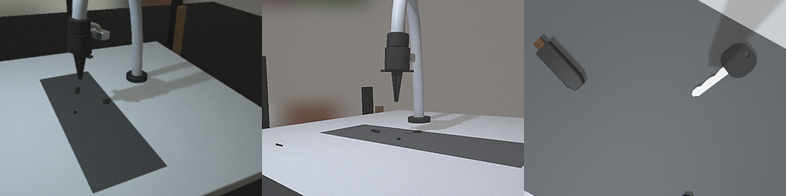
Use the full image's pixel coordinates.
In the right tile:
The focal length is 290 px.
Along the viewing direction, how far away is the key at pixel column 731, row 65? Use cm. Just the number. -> 21.2
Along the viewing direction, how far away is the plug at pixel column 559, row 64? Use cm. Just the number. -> 22.5
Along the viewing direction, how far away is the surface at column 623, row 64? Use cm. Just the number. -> 22.6
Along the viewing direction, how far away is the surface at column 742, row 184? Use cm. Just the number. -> 23.2
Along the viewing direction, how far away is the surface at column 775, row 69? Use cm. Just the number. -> 21.2
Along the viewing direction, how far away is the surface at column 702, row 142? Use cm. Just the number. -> 23.0
